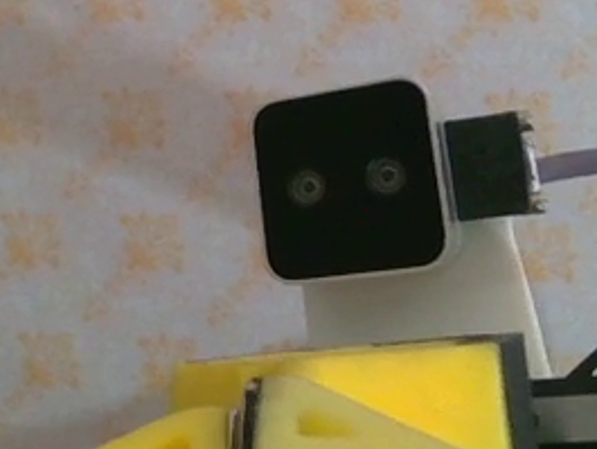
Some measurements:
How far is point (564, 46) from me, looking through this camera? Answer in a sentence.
Point (564, 46) lies at roughly 62 centimetres from the camera.

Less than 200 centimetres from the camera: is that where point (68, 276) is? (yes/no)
yes

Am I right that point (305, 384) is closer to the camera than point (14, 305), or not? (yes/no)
yes

